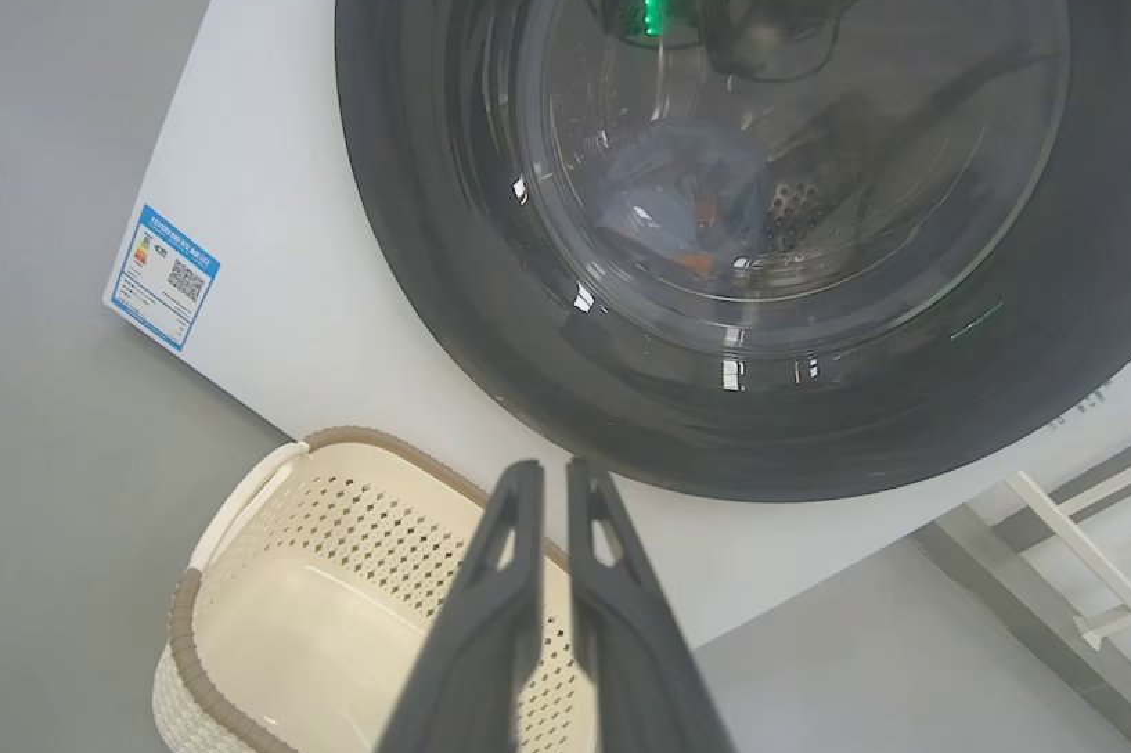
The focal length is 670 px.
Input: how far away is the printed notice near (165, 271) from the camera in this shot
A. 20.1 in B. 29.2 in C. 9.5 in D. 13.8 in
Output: A
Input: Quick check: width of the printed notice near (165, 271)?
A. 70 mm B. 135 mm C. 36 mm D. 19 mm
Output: A
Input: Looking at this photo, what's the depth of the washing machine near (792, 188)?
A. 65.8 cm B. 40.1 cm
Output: B
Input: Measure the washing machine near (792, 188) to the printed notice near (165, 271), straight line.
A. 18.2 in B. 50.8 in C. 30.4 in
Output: A
